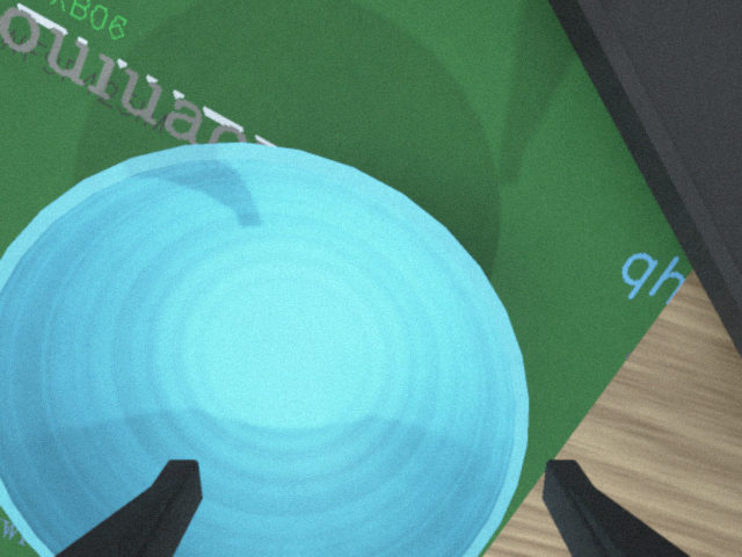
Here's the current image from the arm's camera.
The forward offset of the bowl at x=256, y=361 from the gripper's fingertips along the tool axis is 57 mm.
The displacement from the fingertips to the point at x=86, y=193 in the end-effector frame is 57 mm to the left, 52 mm up and 18 mm forward.
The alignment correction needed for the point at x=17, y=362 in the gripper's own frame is 85 mm to the left and 12 mm up.
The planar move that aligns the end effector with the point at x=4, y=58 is 104 mm to the left and 87 mm up.
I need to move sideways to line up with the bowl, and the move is 37 mm to the left.
